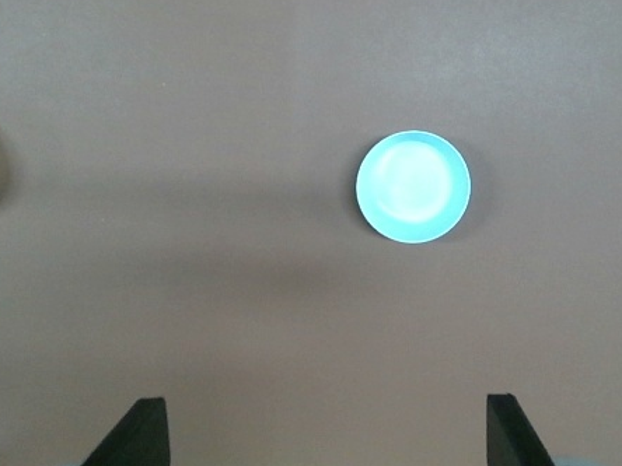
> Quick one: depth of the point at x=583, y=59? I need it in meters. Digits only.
0.54
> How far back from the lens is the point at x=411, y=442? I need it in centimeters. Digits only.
68
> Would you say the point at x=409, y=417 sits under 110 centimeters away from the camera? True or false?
true
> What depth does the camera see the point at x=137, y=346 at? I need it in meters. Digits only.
0.70
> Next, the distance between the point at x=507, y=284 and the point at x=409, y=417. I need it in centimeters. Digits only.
21
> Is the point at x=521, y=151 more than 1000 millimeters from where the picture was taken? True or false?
false
